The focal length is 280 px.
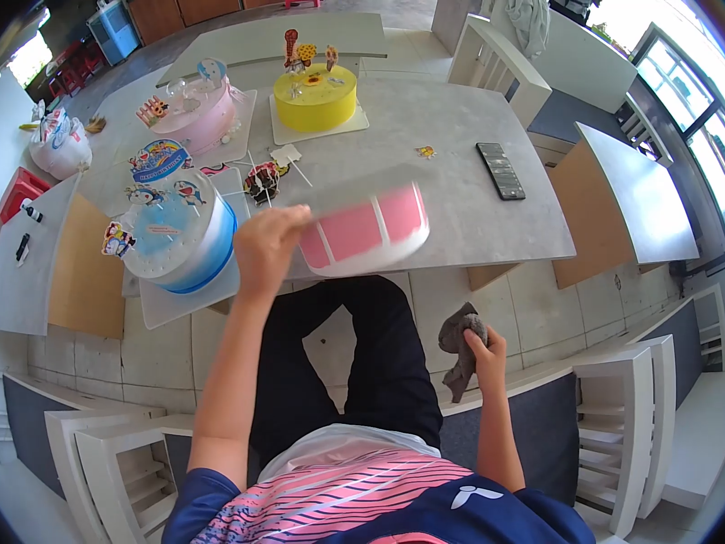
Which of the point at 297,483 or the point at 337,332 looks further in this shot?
the point at 337,332

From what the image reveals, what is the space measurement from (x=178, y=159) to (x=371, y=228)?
35.3 cm

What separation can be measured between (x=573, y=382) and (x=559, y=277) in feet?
1.661

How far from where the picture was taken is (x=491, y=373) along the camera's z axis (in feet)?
1.137

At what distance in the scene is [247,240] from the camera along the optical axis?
0.265 meters

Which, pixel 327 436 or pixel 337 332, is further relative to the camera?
pixel 337 332

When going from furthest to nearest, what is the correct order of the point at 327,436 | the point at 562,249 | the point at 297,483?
the point at 562,249, the point at 327,436, the point at 297,483

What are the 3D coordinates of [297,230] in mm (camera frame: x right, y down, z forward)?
(-67, -44, 281)

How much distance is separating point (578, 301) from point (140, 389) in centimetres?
194.0

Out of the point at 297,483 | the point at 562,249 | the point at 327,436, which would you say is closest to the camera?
the point at 297,483

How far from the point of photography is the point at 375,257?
31.9 cm

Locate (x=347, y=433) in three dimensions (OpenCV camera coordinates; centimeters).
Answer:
(-2.4, 25.6, 39.1)

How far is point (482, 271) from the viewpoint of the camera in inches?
37.59

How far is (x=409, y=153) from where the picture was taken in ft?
1.781

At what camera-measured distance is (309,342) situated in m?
0.887

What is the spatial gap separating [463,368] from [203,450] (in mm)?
368

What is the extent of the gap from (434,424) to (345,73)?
2.510ft

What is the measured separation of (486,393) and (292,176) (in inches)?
19.95

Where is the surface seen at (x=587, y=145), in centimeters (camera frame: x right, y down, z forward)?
(79.2, -45.6, 66.8)

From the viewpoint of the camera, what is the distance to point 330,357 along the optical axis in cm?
88.9

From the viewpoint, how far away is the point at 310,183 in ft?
1.660

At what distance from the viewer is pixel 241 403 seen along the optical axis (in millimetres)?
276
